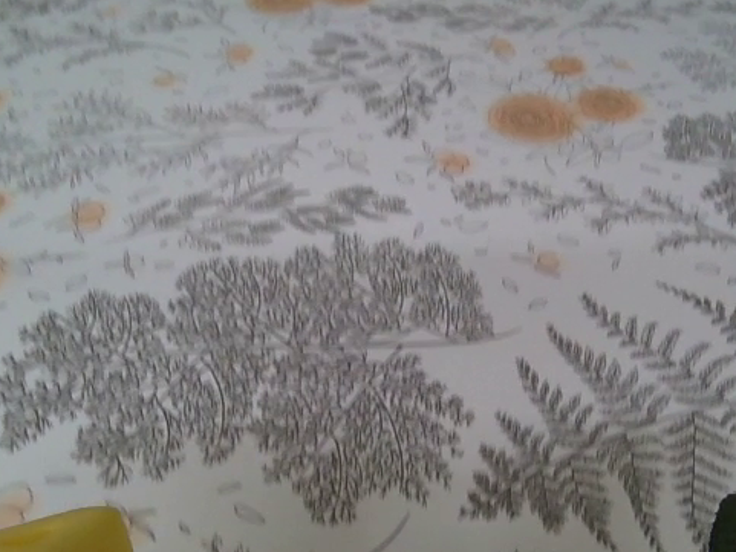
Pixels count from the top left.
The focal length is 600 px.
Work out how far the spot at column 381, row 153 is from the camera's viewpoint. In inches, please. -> 10.3 inches
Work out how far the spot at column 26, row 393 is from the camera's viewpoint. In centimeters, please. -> 18.6 centimeters
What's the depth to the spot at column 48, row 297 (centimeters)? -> 21.2 centimeters
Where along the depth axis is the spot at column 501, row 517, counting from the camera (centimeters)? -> 15.2 centimeters
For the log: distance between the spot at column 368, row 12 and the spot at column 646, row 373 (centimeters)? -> 26.8 centimeters
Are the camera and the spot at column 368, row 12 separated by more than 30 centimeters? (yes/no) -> yes
